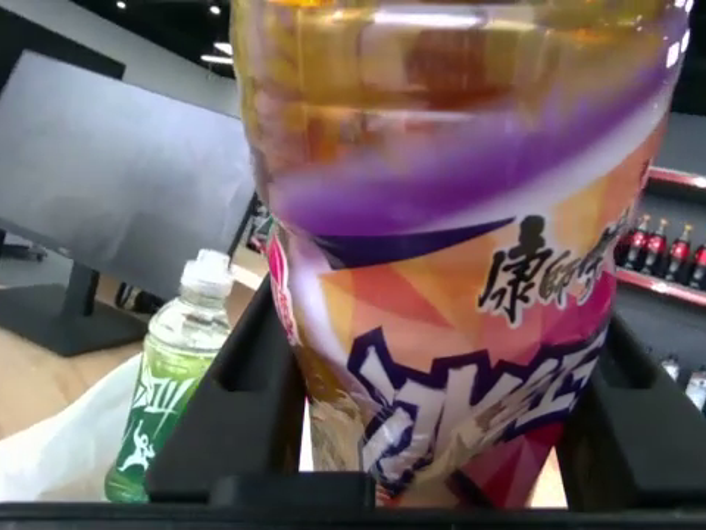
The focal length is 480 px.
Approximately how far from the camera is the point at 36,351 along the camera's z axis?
660mm

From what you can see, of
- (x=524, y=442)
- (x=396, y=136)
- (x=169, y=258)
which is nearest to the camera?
(x=396, y=136)

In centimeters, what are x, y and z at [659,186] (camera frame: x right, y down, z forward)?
(115.6, -29.7, 173.5)

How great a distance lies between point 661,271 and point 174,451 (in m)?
1.967

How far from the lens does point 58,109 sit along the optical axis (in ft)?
2.621

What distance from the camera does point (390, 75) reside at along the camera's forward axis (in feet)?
0.168

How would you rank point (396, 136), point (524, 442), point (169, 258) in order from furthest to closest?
1. point (169, 258)
2. point (524, 442)
3. point (396, 136)

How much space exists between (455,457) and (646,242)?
195.9 centimetres

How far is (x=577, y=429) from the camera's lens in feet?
0.266

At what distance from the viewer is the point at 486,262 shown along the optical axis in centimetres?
6.0

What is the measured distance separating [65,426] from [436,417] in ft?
1.359

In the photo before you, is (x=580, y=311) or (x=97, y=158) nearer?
(x=580, y=311)

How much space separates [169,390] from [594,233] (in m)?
0.387

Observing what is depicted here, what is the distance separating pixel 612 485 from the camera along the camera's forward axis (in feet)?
0.223

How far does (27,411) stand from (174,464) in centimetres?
56.9

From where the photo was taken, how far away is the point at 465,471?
8.1 cm

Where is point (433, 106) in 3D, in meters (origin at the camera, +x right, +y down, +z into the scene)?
(0.009, -0.017, 0.051)

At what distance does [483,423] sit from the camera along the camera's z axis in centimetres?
7.5

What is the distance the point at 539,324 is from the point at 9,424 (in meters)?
0.586

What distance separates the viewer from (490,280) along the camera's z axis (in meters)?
0.061

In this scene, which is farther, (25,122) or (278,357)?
(25,122)

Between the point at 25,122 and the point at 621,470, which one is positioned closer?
the point at 621,470

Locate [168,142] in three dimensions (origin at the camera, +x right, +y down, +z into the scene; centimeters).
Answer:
(-27.6, -18.5, 74.5)
